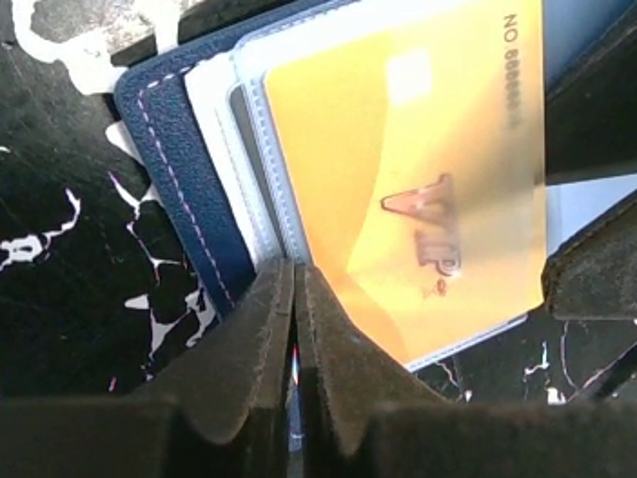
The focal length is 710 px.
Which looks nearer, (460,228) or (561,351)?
(460,228)

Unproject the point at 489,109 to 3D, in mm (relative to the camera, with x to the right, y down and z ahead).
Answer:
(34, -26, 143)

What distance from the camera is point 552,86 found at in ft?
0.491

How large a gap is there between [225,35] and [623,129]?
0.088 m

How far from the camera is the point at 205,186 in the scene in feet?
0.436

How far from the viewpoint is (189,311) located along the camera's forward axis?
14.7cm

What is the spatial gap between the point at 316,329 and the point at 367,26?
0.186ft

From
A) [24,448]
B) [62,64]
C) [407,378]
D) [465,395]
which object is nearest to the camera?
[24,448]

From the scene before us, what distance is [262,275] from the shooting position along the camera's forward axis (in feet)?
0.431

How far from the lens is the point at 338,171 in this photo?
13.8cm

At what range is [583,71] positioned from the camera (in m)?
0.145

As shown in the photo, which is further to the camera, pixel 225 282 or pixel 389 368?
pixel 225 282

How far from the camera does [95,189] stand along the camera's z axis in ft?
0.412

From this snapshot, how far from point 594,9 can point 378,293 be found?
3.04 inches

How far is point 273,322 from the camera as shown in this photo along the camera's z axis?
0.106 meters

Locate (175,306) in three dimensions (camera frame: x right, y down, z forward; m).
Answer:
(-0.029, 0.013, 0.145)

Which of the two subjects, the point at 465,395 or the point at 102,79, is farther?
the point at 465,395

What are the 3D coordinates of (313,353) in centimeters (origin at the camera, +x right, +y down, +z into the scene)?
(-0.1, 1.5, 9.4)

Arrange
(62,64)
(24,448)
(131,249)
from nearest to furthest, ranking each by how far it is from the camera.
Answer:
(24,448) < (62,64) < (131,249)

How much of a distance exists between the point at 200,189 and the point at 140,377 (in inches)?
1.68

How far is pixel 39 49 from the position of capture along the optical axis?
11.1cm

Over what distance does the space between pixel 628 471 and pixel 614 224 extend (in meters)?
0.096
